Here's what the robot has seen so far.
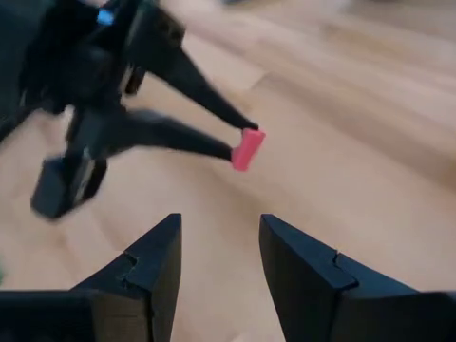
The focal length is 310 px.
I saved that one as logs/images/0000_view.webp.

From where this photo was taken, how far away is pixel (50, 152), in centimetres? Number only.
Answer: 44.5
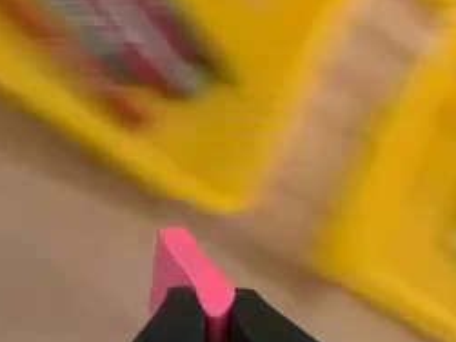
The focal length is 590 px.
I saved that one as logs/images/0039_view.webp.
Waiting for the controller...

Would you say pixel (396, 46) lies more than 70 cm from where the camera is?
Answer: no
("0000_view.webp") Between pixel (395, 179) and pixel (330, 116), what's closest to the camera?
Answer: pixel (395, 179)
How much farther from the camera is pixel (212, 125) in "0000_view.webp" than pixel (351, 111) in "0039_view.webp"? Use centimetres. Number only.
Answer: 9.4
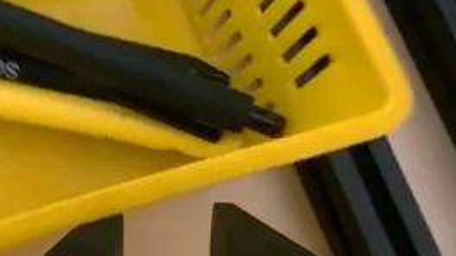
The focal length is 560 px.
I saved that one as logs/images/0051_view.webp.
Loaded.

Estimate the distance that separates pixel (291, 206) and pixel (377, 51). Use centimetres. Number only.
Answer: 6.5
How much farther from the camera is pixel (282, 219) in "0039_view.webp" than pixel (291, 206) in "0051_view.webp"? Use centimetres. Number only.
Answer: 7.9
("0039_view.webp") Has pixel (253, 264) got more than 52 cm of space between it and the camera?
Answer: no
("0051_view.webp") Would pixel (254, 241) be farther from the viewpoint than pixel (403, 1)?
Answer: no
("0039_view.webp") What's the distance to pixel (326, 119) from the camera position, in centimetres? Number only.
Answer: 27.4
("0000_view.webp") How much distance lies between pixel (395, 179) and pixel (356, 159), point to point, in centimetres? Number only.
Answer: 3.8
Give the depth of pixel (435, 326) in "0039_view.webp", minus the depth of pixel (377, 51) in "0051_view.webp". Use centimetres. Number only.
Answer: 10.4
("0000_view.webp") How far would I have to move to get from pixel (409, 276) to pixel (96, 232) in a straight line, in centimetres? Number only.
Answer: 30.9
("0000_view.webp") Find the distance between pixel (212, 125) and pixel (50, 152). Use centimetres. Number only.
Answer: 26.3
